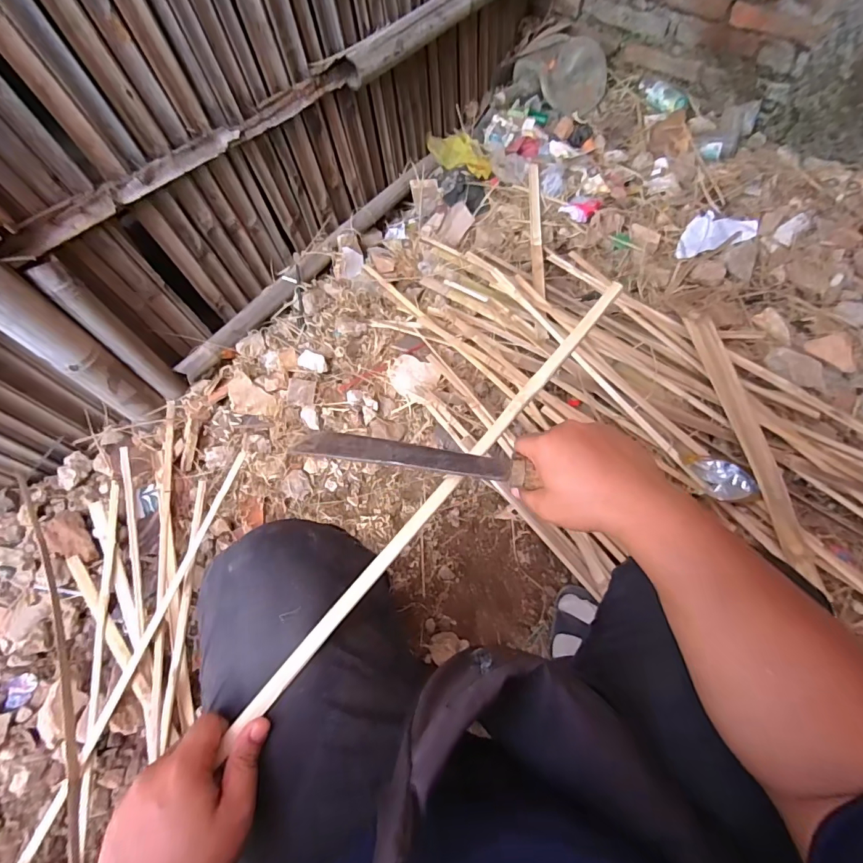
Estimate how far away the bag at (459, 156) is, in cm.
118.7
